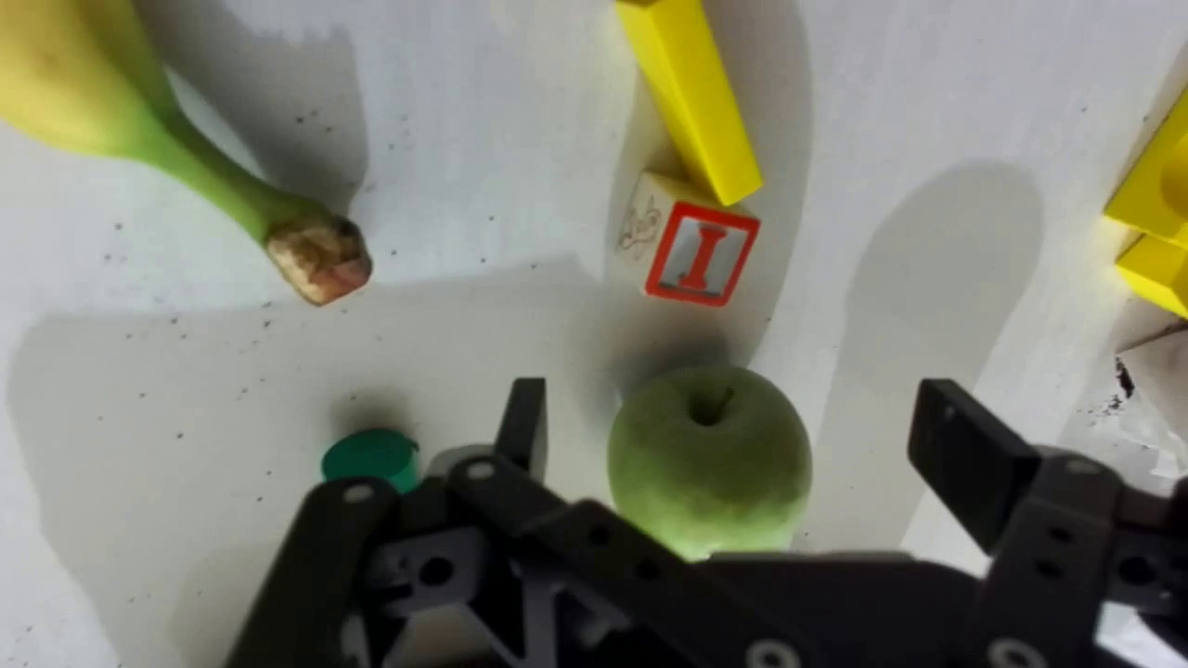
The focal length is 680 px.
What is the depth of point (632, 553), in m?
0.09
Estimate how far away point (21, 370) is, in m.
0.20
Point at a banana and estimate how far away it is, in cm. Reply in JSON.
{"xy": [88, 98], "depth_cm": 14.5}
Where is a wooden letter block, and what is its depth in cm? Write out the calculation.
Pixel: (687, 237)
Opposite edges: (623, 221), (742, 270)
Size in the image = √((742 − 623)² + (270 − 221)²) = 129 px
Physical size ≈ 4.1 cm
Distance = focal length × physical size ÷ size in the image = 680 × 4.1 ÷ 129 = 21.6 cm
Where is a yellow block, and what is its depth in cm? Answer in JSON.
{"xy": [703, 86], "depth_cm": 18.3}
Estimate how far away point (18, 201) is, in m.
0.18
